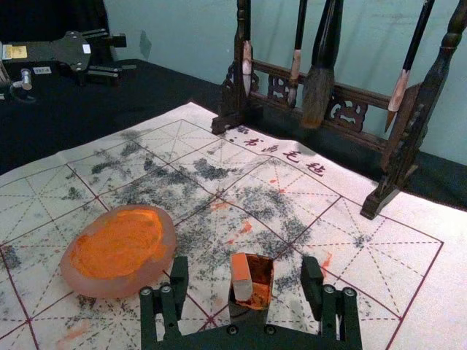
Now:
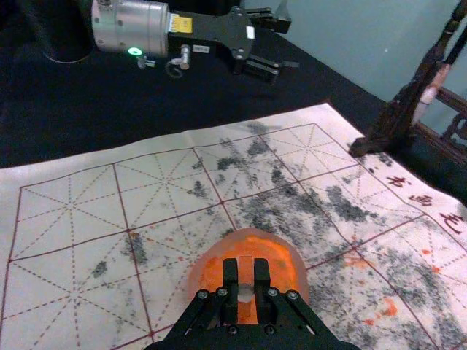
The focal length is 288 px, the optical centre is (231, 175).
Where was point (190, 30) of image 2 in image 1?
[25, 56]
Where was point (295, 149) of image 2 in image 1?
[165, 141]
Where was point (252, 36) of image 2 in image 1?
[88, 52]
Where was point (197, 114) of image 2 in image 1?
[69, 137]
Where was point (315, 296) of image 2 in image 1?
[186, 240]
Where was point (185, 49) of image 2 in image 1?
[25, 72]
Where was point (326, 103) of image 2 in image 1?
[190, 102]
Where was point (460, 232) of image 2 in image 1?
[298, 161]
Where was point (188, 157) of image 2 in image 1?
[61, 171]
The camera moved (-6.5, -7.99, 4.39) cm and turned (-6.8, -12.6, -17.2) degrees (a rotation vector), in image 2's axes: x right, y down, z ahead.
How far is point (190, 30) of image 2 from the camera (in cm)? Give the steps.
Same point in image 1: (25, 56)
Lens distortion: small
With the camera's turn undone = (25, 56) rotated by (6.8, 12.6, 17.2) degrees = (143, -15)
Parallax in x = 143 - 190 = -47 px
Pixels from centre = 143 - 231 = -88 px
Depth = (focal length * move right - pixels from centre * move ahead) / parallax = (288 * (-6.5) - (-88) * 4.39) / (-47) = (-1872 - (-386.32)) / (-47) = -1485.68 / (-47) = 31.6 cm
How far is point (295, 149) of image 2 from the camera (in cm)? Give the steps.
Same point in image 1: (165, 141)
Lens distortion: small
With the camera's turn undone = (165, 141) rotated by (6.8, 12.6, 17.2) degrees = (246, 98)
Parallax in y = 98 - 149 = -51 px
Pixels from centre = 98 - 175 = -77 px
Depth = (focal length * move down - pixels from centre * move ahead) / parallax = (288 * (-7.99) - (-77) * 4.39) / (-51) = (-2301.12 - (-338.03)) / (-51) = -1963.09 / (-51) = 38.5 cm
